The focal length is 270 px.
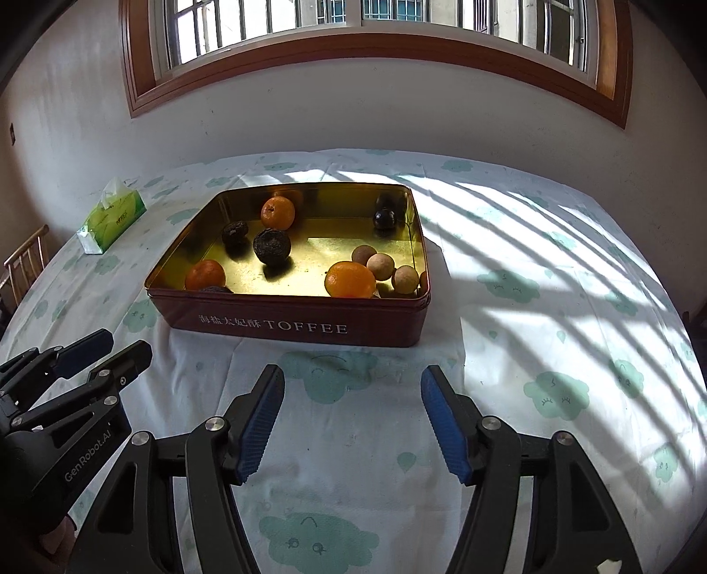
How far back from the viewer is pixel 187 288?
0.716 ft

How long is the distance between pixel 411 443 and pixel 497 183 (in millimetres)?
461

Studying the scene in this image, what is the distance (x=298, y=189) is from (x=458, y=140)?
489 mm

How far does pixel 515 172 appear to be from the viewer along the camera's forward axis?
1.465 feet

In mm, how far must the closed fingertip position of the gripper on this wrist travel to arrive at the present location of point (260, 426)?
58

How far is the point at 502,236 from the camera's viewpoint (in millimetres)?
299

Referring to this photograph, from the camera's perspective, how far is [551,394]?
16.1cm

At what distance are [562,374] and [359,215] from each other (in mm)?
276

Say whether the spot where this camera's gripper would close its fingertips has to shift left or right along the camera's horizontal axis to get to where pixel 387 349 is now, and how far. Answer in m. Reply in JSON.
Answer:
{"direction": "right", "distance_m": 0.026}

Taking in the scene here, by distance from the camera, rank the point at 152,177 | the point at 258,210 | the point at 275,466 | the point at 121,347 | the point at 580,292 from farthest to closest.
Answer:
the point at 152,177 > the point at 258,210 > the point at 580,292 > the point at 121,347 > the point at 275,466

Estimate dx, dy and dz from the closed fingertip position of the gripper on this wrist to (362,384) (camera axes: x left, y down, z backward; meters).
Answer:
(-0.006, 0.021, -0.050)

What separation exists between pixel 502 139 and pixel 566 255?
0.43 meters

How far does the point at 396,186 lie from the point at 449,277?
0.385 ft

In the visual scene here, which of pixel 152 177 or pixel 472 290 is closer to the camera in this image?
pixel 472 290

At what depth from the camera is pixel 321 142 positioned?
61.6 centimetres

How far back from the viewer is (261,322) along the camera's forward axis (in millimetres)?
192

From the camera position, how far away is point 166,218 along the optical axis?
371 millimetres

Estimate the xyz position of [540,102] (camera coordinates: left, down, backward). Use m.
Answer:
(-0.464, -0.486, -0.412)

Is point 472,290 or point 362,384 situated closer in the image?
point 362,384

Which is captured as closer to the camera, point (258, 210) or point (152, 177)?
point (258, 210)

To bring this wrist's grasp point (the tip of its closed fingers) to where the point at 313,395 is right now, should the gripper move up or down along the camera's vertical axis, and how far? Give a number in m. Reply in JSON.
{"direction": "down", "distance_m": 0.029}

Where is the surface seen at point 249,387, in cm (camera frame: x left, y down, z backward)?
(7.3, 6.3, -17.9)

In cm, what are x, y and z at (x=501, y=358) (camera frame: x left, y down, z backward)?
(-11.7, 4.6, -18.7)

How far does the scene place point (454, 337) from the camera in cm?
20.3

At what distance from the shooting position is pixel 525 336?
7.83 inches

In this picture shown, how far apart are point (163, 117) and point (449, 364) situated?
1.00m

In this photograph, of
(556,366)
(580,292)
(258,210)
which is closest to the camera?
(556,366)
